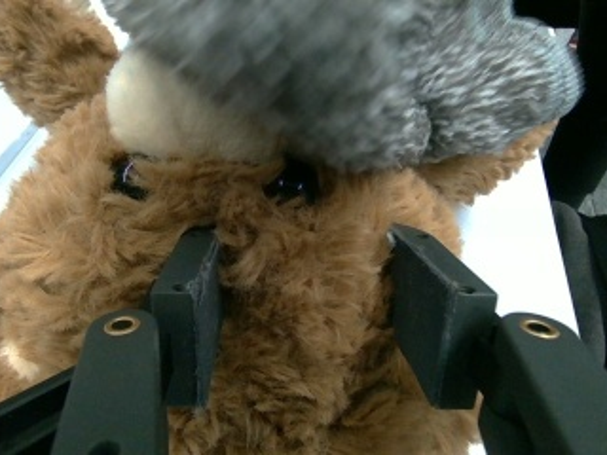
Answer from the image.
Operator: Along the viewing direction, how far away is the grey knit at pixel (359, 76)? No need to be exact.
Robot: approx. 0.09 m
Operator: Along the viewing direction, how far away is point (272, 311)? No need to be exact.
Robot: approx. 0.09 m
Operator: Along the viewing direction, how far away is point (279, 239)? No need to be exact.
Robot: approx. 0.09 m
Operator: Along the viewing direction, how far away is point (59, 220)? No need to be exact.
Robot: approx. 0.09 m
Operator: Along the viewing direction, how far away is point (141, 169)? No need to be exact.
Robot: approx. 0.09 m
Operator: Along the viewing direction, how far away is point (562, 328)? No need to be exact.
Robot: approx. 0.07 m
